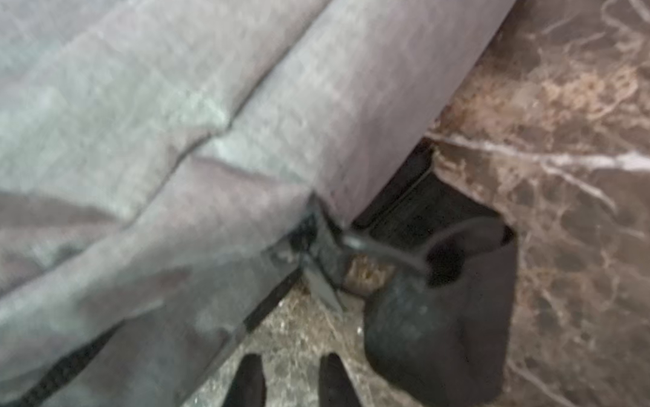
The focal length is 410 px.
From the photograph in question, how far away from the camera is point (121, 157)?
2.62 inches

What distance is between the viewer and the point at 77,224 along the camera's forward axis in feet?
0.209

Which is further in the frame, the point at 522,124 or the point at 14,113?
the point at 522,124

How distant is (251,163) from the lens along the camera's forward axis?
0.235 feet

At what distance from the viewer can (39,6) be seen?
7.8 cm

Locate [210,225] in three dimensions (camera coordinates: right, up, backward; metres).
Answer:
(-0.019, -0.003, -0.067)

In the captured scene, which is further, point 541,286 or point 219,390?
point 219,390

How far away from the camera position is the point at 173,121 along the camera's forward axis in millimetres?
69

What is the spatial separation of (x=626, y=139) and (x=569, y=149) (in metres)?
0.018

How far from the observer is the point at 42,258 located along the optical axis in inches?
2.49

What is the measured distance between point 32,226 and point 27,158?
0.037 feet

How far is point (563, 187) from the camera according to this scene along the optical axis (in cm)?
16.3

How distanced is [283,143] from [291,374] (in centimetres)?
12.5

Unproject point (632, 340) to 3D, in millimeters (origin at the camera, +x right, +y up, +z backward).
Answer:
(97, -39, -148)

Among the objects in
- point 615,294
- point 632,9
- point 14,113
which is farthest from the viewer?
point 632,9

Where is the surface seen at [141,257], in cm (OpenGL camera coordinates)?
(-3.0, -0.8, -6.6)

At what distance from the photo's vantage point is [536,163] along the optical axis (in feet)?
0.552

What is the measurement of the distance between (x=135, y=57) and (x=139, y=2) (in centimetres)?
1.4

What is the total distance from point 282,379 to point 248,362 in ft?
0.301

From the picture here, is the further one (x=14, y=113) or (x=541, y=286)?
(x=541, y=286)

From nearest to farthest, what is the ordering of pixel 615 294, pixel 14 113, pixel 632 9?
pixel 14 113, pixel 615 294, pixel 632 9

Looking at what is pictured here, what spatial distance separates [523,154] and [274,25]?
130 mm

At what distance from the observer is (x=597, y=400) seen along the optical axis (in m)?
0.146
